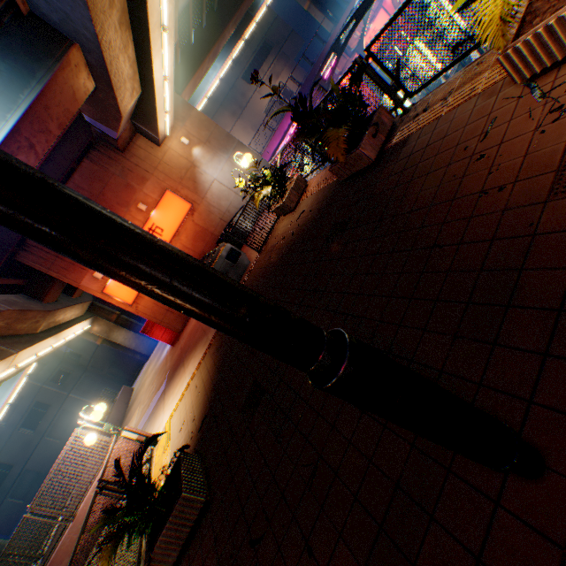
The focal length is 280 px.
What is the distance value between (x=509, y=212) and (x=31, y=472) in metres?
51.2

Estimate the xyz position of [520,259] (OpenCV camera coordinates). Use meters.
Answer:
(1.74, -0.17, 2.07)

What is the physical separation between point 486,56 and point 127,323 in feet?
101

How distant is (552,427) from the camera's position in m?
1.49

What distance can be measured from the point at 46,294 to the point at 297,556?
20.8 m

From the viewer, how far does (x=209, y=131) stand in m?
17.2

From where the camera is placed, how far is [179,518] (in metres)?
3.93

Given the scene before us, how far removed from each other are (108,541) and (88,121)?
16552 mm

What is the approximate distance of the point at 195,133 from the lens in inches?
667

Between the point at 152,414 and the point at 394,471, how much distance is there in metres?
12.0

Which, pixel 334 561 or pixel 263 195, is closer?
pixel 334 561

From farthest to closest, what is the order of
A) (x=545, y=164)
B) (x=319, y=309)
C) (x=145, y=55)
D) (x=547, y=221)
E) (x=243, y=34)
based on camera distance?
(x=243, y=34)
(x=145, y=55)
(x=319, y=309)
(x=545, y=164)
(x=547, y=221)

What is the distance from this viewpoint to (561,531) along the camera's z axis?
4.25 feet

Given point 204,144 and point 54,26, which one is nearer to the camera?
point 54,26

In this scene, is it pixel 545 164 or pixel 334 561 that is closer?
pixel 334 561

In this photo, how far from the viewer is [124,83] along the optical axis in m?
10.2

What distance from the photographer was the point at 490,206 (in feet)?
8.32

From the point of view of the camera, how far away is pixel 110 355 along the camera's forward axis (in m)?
36.9

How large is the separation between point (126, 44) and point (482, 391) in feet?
41.5

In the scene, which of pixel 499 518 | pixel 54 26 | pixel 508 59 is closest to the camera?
pixel 499 518

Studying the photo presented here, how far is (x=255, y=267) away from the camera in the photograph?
362 inches

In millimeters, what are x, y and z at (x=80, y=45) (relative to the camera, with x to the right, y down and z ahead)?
(-5980, -7027, 8375)

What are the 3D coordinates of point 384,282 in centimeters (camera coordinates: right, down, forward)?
(117, -1, 326)
